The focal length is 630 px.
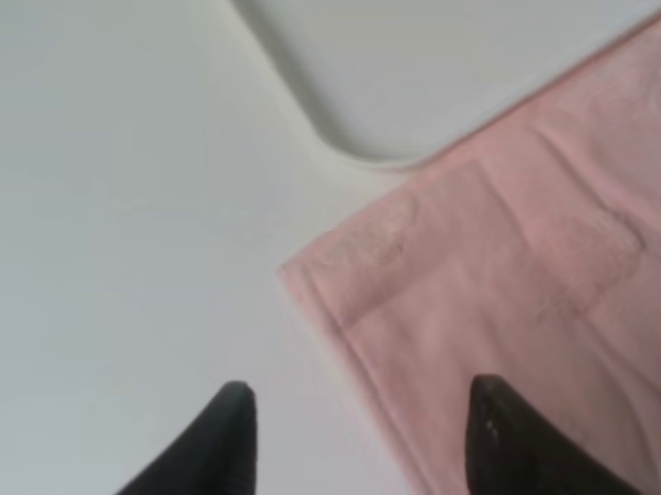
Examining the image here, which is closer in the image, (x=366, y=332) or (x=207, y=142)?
(x=366, y=332)

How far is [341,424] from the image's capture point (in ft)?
0.70

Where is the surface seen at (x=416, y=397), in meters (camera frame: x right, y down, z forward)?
(0.029, 0.051, 0.210)

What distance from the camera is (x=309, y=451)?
214 mm

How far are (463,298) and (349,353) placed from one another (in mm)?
44

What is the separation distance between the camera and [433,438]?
205mm

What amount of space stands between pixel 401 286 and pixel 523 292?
4.1 centimetres

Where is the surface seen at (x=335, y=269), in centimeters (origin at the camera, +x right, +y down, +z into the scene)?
(0.2, 0.9, 23.2)

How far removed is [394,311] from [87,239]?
134 mm

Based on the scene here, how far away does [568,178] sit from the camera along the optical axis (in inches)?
8.68

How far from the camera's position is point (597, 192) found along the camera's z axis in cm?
21.6

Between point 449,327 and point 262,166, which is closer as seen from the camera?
point 449,327

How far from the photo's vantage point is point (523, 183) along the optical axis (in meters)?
0.22

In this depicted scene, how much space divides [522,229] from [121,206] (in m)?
0.16

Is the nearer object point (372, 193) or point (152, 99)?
point (372, 193)

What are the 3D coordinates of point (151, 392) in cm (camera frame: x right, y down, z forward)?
(-6.7, 5.5, 23.5)

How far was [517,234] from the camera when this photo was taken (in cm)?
21.9

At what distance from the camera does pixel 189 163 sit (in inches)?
10.37

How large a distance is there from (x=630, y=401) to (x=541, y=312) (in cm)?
3.7

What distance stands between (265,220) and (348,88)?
0.06 m

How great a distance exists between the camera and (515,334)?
0.21m
